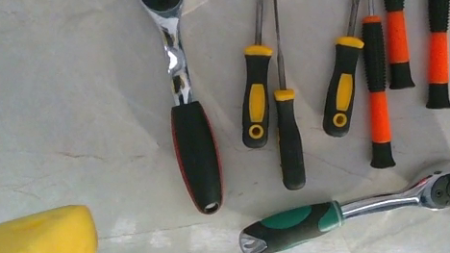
Do we move right or left to line up with the loose screwdrivers?

right

How much reach is still needed along the approach axis to get level with the green-handled ratchet (inches)?

4.6

Report the distance the loose screwdrivers lies ahead of the fingertips along the gripper's heading. Answer in inches.

6.3

Identify whether the green-handled ratchet is left or right of the gripper in the image.

right

What's the image-vertical offset of the loose screwdrivers from the gripper's line in the wrist camera (inches)? Positive means up.

0.3

